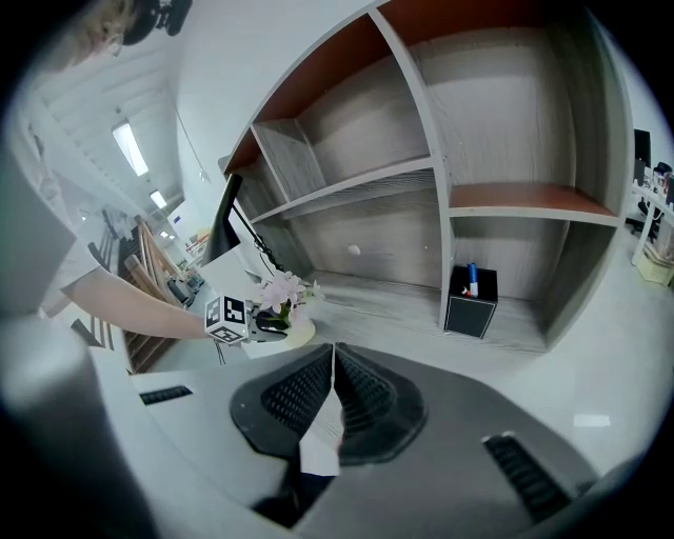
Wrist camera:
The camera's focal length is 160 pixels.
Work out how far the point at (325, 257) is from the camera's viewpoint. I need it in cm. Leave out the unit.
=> 65.7
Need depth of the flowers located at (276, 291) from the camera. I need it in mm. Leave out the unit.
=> 377
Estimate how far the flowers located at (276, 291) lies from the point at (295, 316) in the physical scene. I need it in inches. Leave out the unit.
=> 3.2
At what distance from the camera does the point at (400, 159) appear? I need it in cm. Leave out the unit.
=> 27.4
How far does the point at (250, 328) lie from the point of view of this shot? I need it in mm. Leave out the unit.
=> 329
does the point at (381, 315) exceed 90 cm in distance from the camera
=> No.
